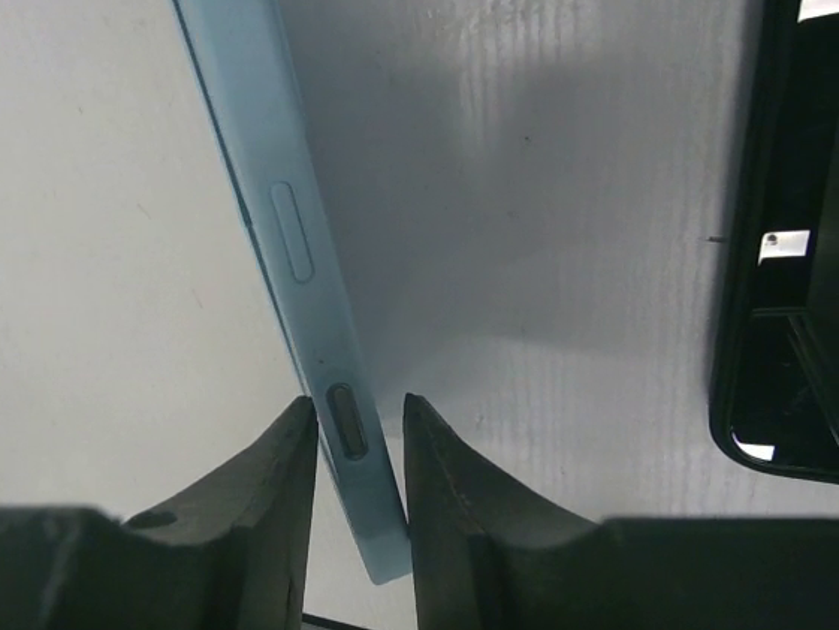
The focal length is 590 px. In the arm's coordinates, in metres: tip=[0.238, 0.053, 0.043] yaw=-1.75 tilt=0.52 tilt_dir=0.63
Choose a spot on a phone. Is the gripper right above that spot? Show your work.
Phone: at (229, 14)
Going straight down, the gripper lands at: (359, 406)
Offset right in the image ≈ -0.017 m
Offset up in the image ≈ 0.089 m
Image right, in the arm's axes = (cos(yaw), sin(yaw)) = (cos(-1.75), sin(-1.75)) = (-0.178, -0.984)
Image up, in the arm's axes = (-sin(yaw), cos(yaw)) = (0.984, -0.178)
Move = offset right * image right + offset up * image up = -0.017 * (-0.178, -0.984) + 0.089 * (0.984, -0.178) = (0.091, 0.001) m
New position = tip + move = (0.238, 0.053) + (0.091, 0.001) = (0.329, 0.054) m
Length of the move = sqrt(0.091^2 + 0.001^2) = 0.091 m
Lined up (within 0.02 m)? 0.091 >= 0.02, so no
